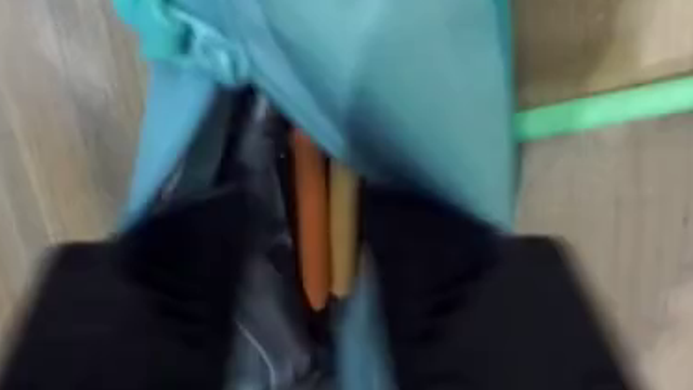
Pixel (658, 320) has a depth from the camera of 0.26 metres.
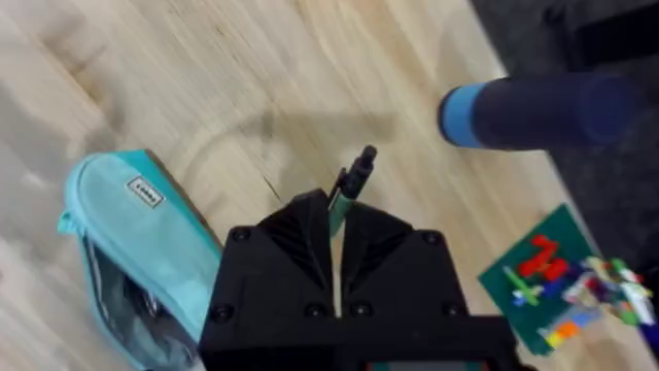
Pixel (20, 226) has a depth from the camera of 0.39 metres.
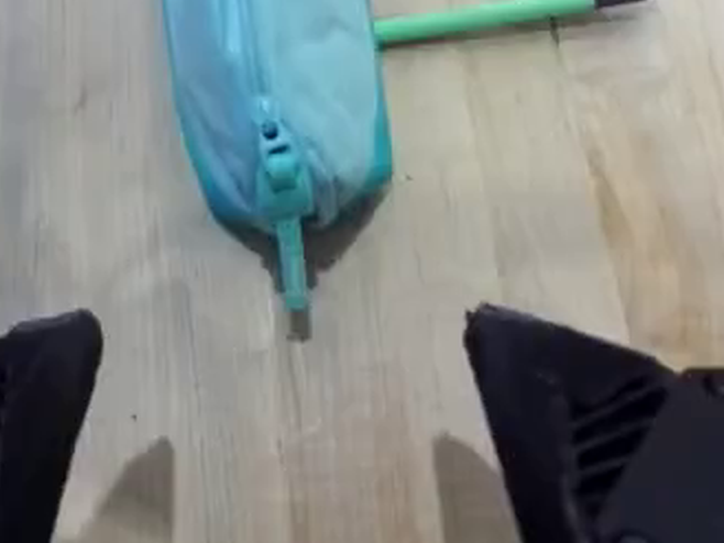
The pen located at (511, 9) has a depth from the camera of 0.36 metres.
